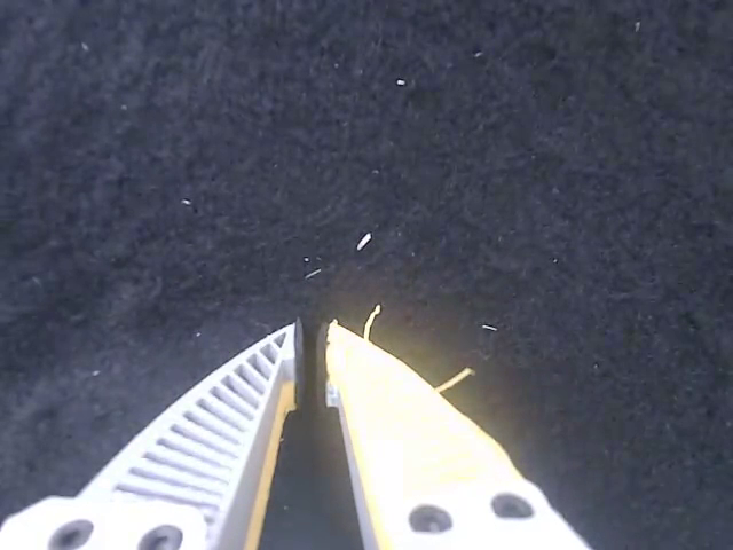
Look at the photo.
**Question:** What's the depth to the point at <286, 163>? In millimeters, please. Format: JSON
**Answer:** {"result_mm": 133}

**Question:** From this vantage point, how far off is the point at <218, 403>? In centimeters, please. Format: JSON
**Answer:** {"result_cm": 9.9}

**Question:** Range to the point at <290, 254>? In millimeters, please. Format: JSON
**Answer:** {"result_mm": 135}

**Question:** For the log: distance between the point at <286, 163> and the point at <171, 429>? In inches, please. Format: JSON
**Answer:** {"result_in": 2.8}

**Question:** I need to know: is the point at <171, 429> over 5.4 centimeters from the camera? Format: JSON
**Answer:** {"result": true}

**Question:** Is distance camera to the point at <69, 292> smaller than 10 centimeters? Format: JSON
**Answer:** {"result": false}

